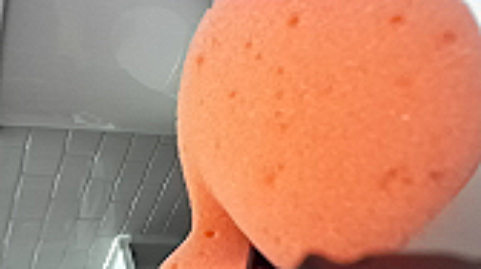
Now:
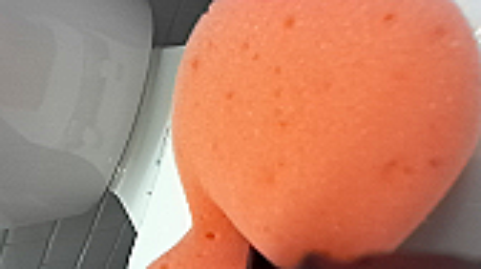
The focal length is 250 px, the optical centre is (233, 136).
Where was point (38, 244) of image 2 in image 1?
[142, 168]
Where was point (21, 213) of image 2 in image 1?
[151, 124]
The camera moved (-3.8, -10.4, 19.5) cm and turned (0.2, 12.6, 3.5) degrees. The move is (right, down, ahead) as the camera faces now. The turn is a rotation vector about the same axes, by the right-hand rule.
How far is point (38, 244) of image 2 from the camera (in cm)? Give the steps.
In image 1: (142, 168)
Lens distortion: small
Without the rotation = (142, 168) rotated by (-0.2, -12.6, -3.5) degrees = (76, 181)
Parallax in y = 181 - 244 = -63 px
Pixels from centre = 181 - 136 = 45 px
Depth = (focal length × move down - pixels from centre × move ahead) / parallax = (250 × (-10.4) - 45 × 19.5) / (-63) = (-2600 - 877.5) / (-63) = -3477.5 / (-63) = 55.2 cm
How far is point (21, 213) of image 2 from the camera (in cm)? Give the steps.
In image 1: (151, 124)
Lens distortion: small
Without the rotation = (151, 124) rotated by (-0.2, -12.6, -3.5) degrees = (84, 131)
Parallax in y = 131 - 213 = -82 px
Pixels from centre = 131 - 136 = -5 px
Depth = (focal length × move down - pixels from centre × move ahead) / parallax = (250 × (-10.4) - (-5) × 19.5) / (-82) = (-2600 - (-97.5)) / (-82) = -2502.5 / (-82) = 30.5 cm
